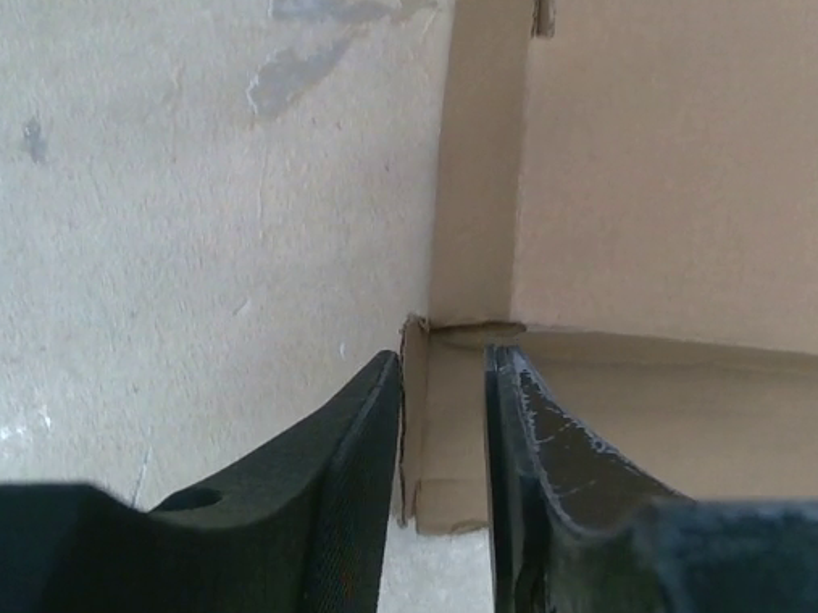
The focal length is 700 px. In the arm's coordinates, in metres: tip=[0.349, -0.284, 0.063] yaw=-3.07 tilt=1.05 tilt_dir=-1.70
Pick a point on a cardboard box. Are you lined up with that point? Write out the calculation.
Cardboard box: at (797, 205)
Going straight down, the gripper lands at: (399, 357)
Gap right in the picture ≈ 0.083 m
Gap up in the picture ≈ 0.037 m
Picture right, in the arm's axes = (cos(yaw), sin(yaw)) = (cos(-3.07), sin(-3.07)) = (-0.997, -0.072)
Picture up, in the arm's axes = (-sin(yaw), cos(yaw)) = (0.072, -0.997)
Move = gap right * picture right + gap up * picture up = 0.083 * (-0.997, -0.072) + 0.037 * (0.072, -0.997) = (-0.080, -0.043) m
Target = tip + move = (0.349, -0.284) + (-0.080, -0.043) = (0.269, -0.327) m
Distance to move = sqrt((-0.080)^2 + (-0.043)^2) = 0.091 m
Lined up (within 0.02 m)? 0.091 >= 0.02, so no
